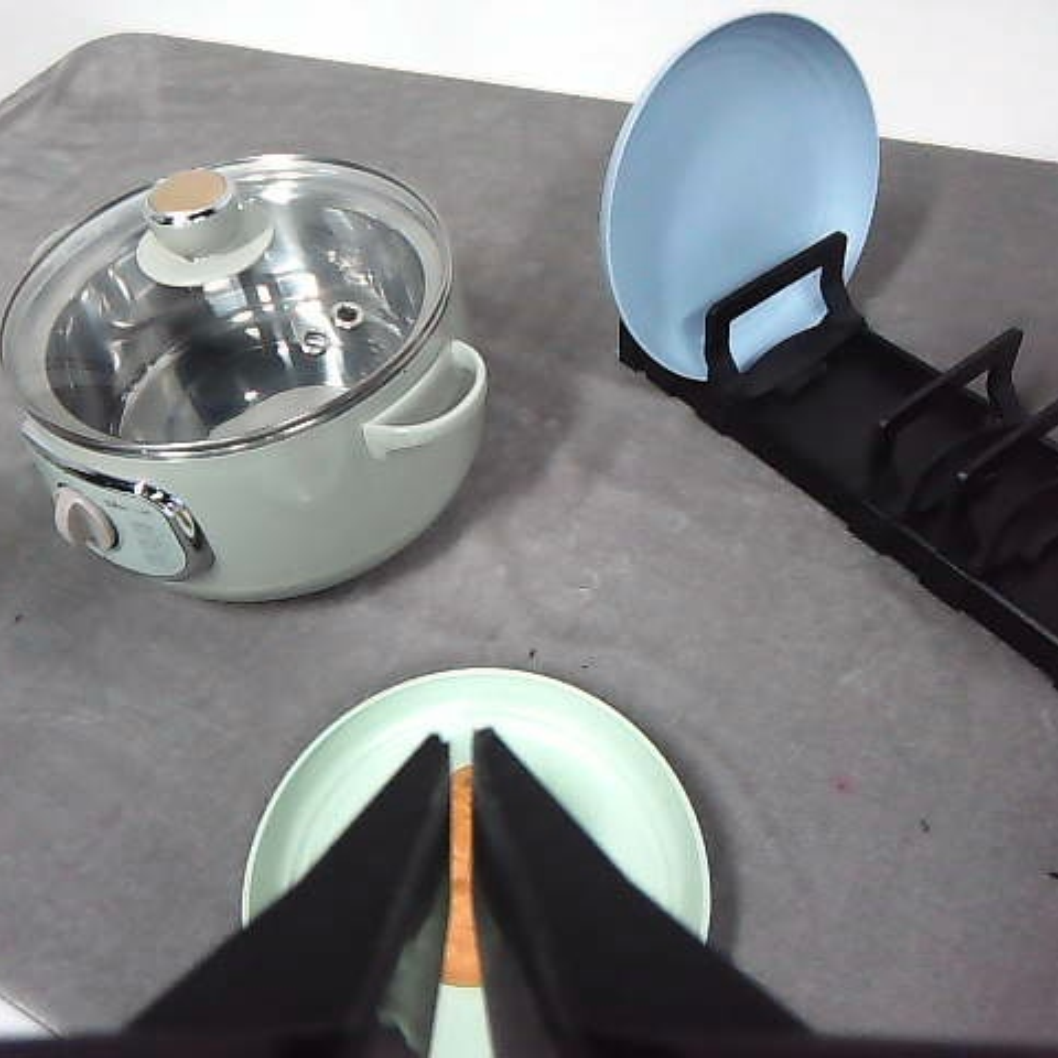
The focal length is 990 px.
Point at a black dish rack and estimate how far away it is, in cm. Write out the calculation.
Pixel: (1039, 523)
Opposite edges: (875, 547), (1015, 362)
Size in pixels = √((1015 − 875)² + (547 − 362)²) = 232 px
Real size ≈ 12.3 cm
Distance = focal length × real size ÷ size in pixels = 990 × 12.3 ÷ 232 = 52.5 cm
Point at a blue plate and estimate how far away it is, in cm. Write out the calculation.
Pixel: (743, 159)
Opposite edges: (608, 274), (866, 92)
Size in pixels = √((866 − 608)² + (274 − 92)²) = 316 px
Real size ≈ 18.7 cm
Distance = focal length × real size ÷ size in pixels = 990 × 18.7 ÷ 316 = 58.6 cm
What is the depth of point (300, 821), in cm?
46.2
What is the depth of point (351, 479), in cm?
48.7
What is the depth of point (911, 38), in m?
0.72
